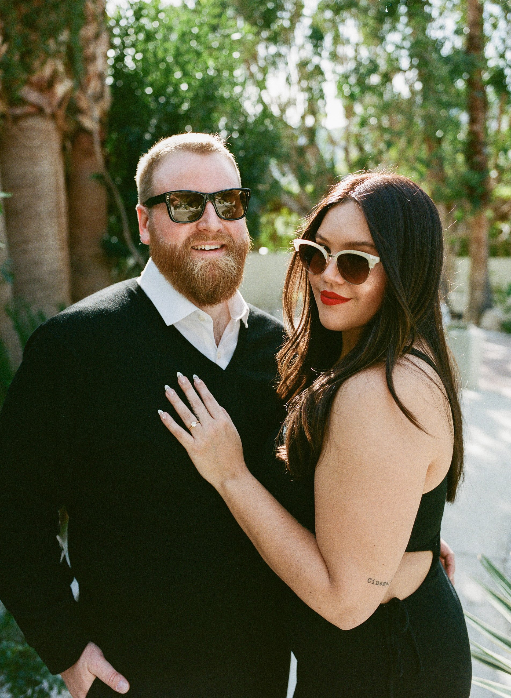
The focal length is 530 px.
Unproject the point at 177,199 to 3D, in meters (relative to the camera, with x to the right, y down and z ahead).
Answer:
(-0.28, -0.54, 1.91)

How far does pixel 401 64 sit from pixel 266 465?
1119 cm

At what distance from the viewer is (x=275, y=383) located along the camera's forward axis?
2020 millimetres

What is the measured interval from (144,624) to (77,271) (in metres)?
4.32

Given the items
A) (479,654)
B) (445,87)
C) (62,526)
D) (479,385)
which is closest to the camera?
(479,654)

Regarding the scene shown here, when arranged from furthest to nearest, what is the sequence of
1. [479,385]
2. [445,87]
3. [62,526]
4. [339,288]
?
[445,87] → [479,385] → [62,526] → [339,288]

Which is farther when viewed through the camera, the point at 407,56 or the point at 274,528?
the point at 407,56

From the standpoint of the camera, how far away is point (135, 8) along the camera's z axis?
5379mm

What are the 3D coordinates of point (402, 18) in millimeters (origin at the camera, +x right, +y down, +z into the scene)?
(2730, -6140, 9883)

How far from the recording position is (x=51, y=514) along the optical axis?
5.77 ft

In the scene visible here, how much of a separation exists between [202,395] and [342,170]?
16.0 metres

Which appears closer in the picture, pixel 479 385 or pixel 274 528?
pixel 274 528

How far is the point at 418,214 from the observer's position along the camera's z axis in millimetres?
1585

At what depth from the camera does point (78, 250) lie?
17.5ft

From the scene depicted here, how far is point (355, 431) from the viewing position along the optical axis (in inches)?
54.1

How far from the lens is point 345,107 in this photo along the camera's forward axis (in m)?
13.3

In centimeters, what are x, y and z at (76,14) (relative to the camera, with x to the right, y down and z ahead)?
(-138, -258, 410)

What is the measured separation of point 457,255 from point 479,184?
8234 mm

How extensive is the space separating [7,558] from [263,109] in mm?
6078

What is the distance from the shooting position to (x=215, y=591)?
1700 millimetres

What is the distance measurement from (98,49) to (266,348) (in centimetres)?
401

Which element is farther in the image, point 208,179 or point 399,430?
point 208,179

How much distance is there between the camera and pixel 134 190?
5480mm
